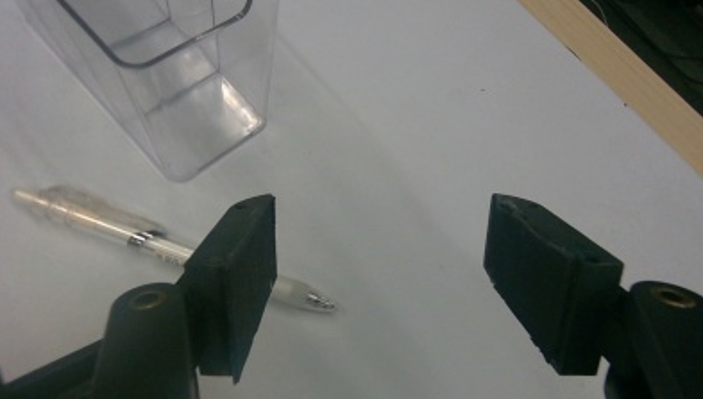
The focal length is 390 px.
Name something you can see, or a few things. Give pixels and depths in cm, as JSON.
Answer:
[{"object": "pen", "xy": [102, 224], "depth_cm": 17.2}, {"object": "box", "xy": [160, 70], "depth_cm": 11.7}]

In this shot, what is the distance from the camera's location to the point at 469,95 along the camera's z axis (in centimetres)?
25.3

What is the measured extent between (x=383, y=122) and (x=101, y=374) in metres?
0.200

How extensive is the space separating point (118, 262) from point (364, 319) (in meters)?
0.115

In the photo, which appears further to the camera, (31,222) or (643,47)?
(643,47)

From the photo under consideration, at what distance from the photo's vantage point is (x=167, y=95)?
0.430ft

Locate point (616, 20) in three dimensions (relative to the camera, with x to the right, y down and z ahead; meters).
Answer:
(0.924, -0.625, 1.360)

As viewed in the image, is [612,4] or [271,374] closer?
[271,374]

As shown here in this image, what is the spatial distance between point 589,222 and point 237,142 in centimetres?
21.5

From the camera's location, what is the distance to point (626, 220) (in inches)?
9.76

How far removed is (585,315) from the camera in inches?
2.73

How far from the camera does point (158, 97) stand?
0.420ft

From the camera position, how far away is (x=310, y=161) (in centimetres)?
21.0

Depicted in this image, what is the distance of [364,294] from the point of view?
19.2 cm

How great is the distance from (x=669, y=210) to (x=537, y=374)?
0.510 ft

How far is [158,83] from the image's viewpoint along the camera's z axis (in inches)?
4.79

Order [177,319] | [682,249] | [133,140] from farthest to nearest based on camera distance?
[682,249] > [133,140] > [177,319]

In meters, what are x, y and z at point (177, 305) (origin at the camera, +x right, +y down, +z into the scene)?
(-0.029, 0.017, 0.063)
